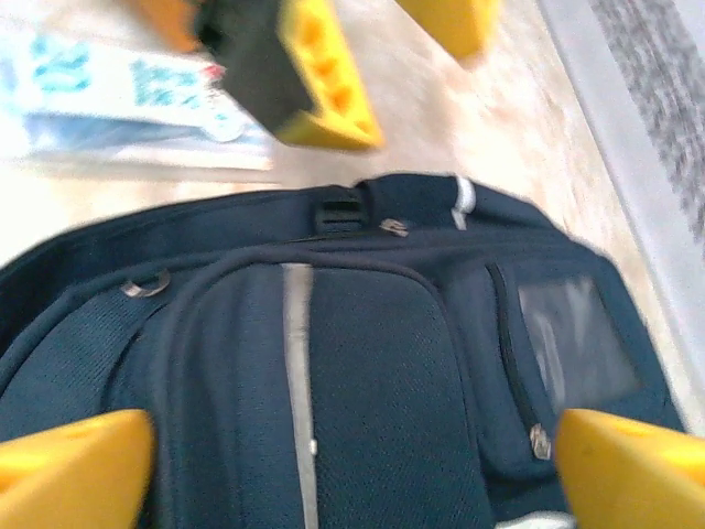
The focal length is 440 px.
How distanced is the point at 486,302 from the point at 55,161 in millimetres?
237

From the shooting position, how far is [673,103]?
46.4cm

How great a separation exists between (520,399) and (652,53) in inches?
18.33

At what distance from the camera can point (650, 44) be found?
48.0 cm

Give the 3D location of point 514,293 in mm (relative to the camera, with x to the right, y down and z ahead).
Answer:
(95, 14, 254)

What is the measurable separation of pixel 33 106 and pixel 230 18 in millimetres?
143

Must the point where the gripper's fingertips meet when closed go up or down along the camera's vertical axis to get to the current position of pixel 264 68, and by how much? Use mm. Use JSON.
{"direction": "up", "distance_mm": 100}

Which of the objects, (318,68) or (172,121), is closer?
(318,68)

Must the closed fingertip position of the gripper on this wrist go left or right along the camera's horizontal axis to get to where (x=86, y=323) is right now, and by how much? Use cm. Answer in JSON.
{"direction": "left", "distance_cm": 8.0}

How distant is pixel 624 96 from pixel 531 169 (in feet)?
0.661

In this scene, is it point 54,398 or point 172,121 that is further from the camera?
point 172,121

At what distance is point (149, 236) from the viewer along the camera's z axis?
19.1 cm

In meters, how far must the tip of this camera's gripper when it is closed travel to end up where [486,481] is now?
0.147

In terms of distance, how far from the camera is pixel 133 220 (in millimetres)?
188

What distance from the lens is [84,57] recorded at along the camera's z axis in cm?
23.3

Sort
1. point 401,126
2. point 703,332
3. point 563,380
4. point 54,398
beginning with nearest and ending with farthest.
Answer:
point 54,398 → point 563,380 → point 401,126 → point 703,332

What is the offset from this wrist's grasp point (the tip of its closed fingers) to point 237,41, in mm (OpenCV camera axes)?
(-38, -109, 46)

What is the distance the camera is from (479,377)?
22.2 cm

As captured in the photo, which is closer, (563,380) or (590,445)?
(590,445)

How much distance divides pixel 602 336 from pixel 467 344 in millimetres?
120

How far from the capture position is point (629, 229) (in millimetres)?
467

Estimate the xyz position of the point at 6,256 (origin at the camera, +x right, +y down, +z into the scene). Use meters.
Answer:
(-0.158, -0.006, 0.195)

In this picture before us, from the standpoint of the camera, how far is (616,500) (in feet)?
0.244

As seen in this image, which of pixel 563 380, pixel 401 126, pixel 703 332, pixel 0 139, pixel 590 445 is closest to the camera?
pixel 590 445

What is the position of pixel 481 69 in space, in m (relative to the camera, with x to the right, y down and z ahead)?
(0.131, -0.202, 0.436)

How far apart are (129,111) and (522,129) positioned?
358 mm

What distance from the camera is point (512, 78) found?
0.458m
